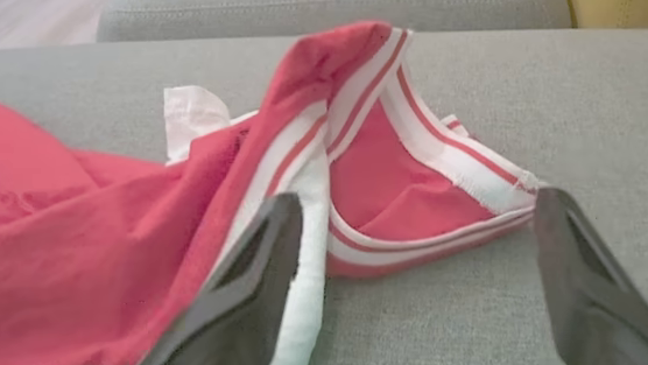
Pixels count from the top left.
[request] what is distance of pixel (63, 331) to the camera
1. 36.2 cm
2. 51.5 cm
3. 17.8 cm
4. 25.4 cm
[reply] 4
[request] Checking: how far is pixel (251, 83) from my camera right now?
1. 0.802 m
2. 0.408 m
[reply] 2
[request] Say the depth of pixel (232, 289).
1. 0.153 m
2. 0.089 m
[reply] 2
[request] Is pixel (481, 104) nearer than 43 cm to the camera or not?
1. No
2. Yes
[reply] 2
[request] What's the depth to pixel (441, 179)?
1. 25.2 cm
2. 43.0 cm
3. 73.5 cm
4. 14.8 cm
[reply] 1
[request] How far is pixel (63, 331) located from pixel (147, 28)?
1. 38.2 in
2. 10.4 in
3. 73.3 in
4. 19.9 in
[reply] 4
